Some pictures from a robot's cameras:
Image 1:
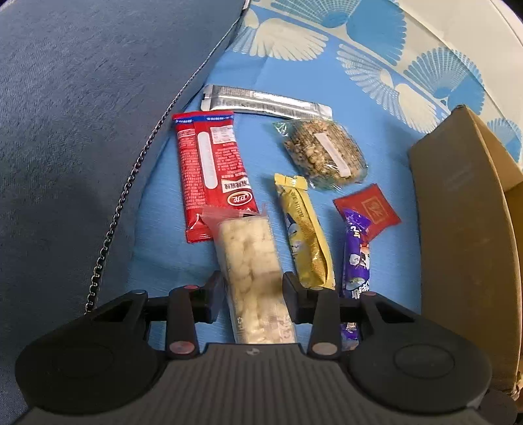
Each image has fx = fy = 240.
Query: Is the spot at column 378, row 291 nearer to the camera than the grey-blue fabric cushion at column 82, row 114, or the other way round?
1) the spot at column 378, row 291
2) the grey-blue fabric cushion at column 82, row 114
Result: 2) the grey-blue fabric cushion at column 82, row 114
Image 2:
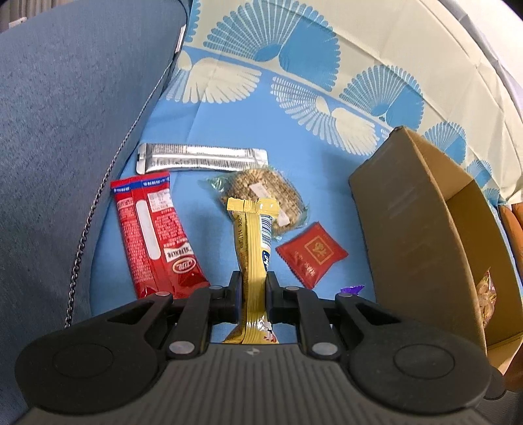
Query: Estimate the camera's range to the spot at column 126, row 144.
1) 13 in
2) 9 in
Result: 2) 9 in
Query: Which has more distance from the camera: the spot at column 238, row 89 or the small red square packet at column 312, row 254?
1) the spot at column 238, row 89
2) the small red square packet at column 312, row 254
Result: 1) the spot at column 238, row 89
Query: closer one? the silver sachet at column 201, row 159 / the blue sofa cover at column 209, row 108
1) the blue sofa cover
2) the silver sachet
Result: 2) the silver sachet
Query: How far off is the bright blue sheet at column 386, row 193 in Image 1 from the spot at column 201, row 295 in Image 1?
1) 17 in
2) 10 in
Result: 2) 10 in
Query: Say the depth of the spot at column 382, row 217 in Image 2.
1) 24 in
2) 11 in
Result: 2) 11 in
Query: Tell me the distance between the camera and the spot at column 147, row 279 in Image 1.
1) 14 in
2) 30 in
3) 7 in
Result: 3) 7 in
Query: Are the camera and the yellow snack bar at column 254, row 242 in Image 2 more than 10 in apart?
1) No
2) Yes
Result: 1) No
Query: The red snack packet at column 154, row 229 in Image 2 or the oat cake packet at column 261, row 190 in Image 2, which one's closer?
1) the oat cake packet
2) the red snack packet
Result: 2) the red snack packet
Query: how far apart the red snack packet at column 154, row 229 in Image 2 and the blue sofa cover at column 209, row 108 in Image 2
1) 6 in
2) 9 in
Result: 2) 9 in
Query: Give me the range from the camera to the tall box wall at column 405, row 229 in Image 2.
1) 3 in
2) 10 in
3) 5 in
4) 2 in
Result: 2) 10 in
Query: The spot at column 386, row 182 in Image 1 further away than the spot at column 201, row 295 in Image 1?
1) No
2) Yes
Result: 2) Yes
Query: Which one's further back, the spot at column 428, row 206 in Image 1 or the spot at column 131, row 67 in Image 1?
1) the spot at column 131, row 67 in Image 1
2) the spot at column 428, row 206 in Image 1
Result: 2) the spot at column 428, row 206 in Image 1
